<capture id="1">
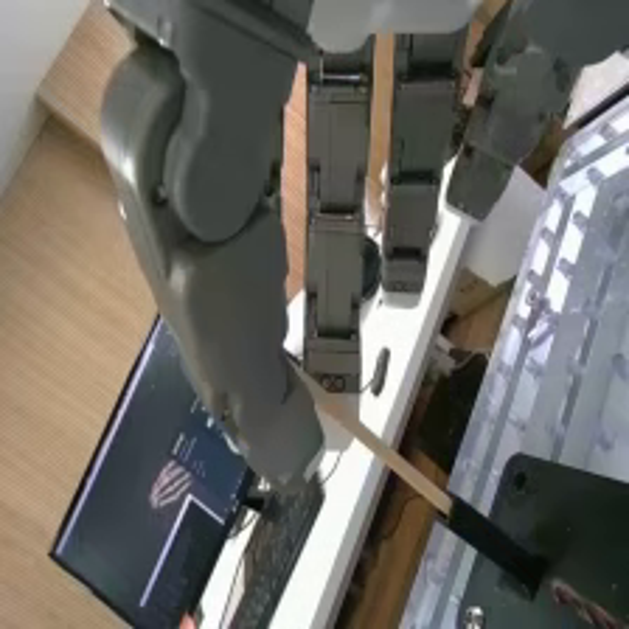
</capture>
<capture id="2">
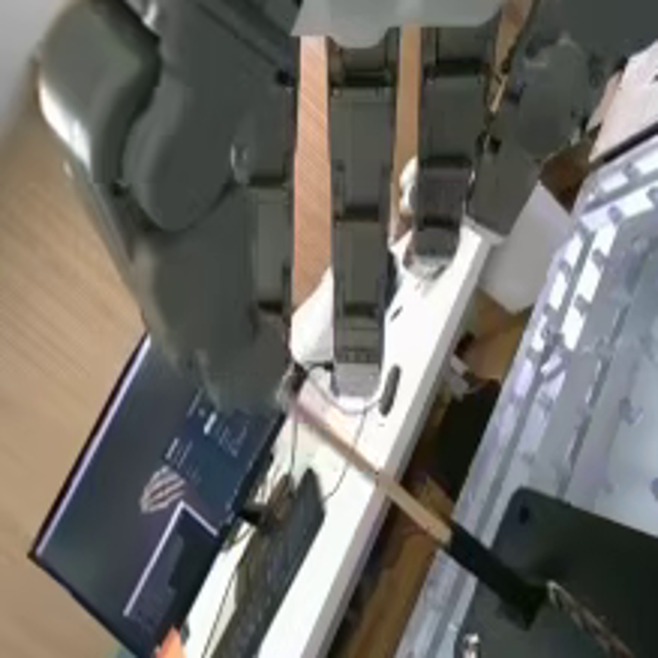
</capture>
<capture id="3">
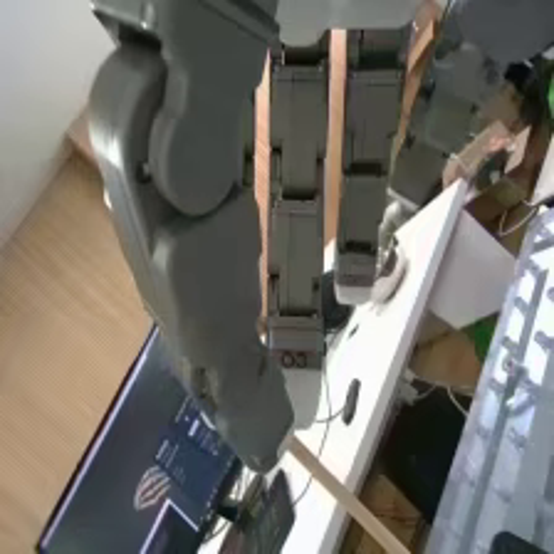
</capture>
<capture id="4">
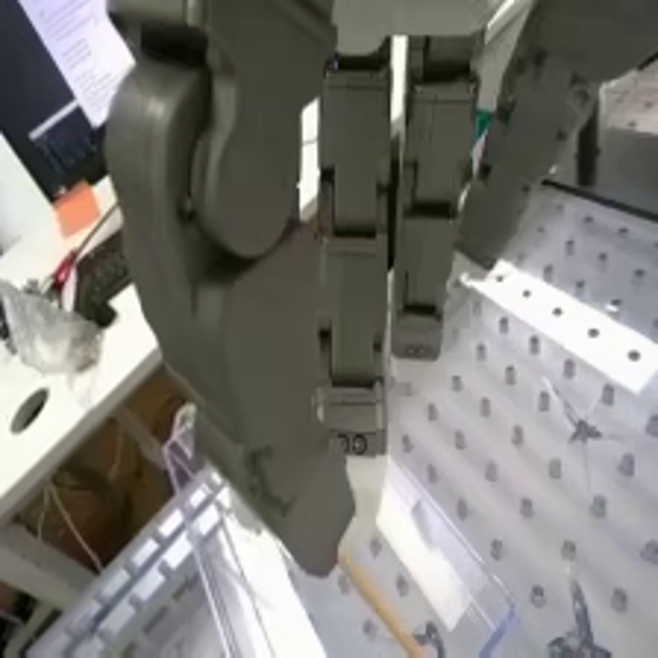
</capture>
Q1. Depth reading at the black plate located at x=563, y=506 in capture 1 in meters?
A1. about 0.149 m

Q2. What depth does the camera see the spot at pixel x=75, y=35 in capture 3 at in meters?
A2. about 1.932 m

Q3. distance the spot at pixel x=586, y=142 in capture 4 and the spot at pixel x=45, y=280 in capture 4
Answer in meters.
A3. about 0.925 m

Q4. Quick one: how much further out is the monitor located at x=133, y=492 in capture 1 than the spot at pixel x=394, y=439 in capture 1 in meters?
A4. about 0.293 m

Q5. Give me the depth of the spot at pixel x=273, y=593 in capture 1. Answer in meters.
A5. about 0.625 m

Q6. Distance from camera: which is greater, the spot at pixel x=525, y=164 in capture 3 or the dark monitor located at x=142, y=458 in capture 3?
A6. the spot at pixel x=525, y=164 in capture 3

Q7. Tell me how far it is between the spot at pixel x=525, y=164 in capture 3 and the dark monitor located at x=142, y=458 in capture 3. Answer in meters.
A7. about 2.003 m

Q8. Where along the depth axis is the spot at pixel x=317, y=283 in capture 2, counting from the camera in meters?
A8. about 2.561 m

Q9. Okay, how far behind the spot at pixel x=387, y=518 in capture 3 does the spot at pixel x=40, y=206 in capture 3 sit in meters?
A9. about 0.955 m

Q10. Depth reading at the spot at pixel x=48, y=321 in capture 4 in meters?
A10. about 0.552 m

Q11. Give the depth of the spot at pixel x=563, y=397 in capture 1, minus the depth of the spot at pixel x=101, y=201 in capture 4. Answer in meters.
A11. -0.779 m

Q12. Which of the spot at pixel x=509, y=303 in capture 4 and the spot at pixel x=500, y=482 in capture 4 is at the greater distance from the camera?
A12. the spot at pixel x=509, y=303 in capture 4

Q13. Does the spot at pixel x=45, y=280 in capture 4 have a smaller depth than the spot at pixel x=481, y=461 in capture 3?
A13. no

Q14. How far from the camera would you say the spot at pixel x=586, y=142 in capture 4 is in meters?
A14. about 0.336 m

